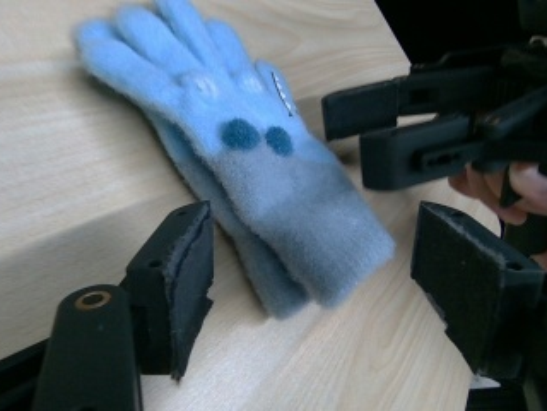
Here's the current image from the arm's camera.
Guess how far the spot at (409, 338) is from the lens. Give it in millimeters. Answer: 193 mm
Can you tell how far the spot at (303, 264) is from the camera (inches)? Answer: 4.9 in
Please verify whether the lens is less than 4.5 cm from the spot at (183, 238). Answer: No
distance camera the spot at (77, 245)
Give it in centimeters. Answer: 10.3 cm
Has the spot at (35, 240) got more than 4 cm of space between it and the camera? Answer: Yes
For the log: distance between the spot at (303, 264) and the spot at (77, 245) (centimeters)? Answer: 6.8 cm
